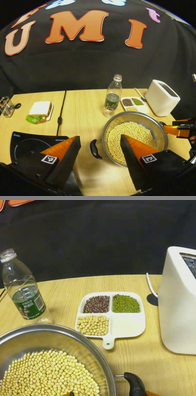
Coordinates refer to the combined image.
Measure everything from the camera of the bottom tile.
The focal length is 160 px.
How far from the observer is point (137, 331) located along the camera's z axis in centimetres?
29.8

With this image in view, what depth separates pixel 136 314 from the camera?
1.121 ft

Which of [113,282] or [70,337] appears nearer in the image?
[70,337]

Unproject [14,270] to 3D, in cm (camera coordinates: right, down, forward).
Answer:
(-15.6, -6.7, 26.4)

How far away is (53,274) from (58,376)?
43.0 centimetres

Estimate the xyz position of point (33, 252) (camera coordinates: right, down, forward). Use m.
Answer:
(-0.223, -0.189, 0.496)

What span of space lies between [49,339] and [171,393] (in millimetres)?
245

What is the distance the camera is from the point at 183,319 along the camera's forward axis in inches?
8.21

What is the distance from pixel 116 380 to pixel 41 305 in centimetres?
22.7

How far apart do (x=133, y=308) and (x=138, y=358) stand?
14.4 centimetres

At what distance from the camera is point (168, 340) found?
24.9cm

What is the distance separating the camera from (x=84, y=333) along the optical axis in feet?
1.02

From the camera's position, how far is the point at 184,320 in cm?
20.7

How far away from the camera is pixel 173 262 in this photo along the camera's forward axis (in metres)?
0.26

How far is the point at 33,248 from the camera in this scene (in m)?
0.48

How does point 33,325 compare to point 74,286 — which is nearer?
point 33,325
